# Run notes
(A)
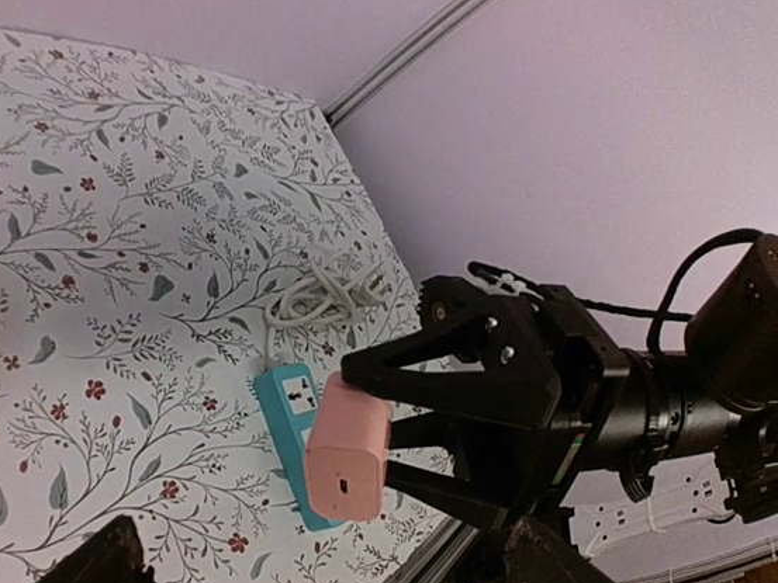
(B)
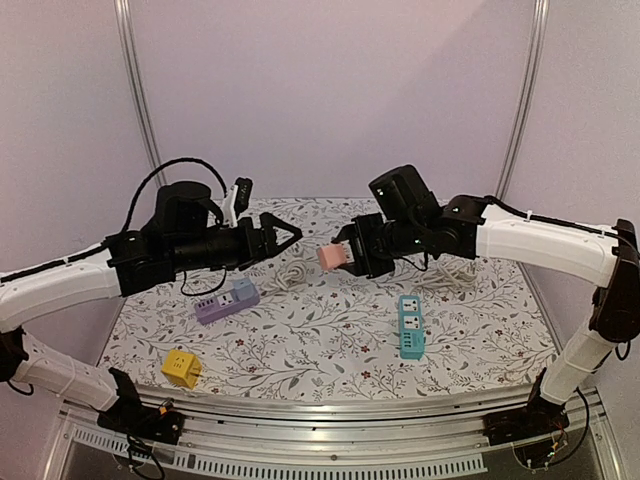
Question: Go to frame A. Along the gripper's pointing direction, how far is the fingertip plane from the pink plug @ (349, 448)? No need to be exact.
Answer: Roughly 58 mm.

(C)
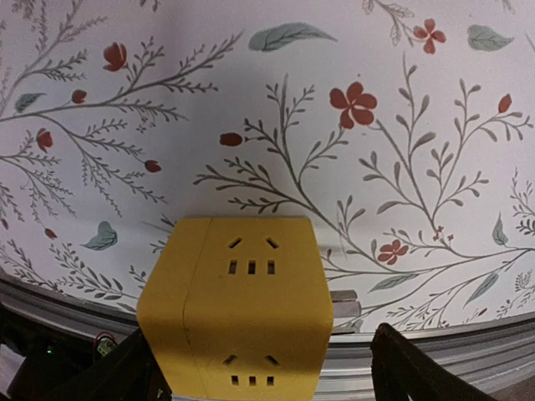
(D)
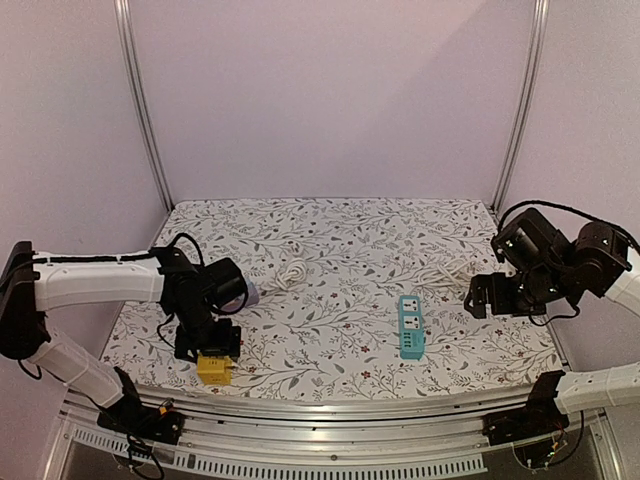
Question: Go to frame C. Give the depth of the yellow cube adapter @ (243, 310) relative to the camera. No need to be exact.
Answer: About 75 mm.

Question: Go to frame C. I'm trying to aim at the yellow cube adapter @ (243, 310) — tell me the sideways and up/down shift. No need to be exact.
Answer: Needs 6 mm left and 26 mm up to point at the yellow cube adapter @ (243, 310).

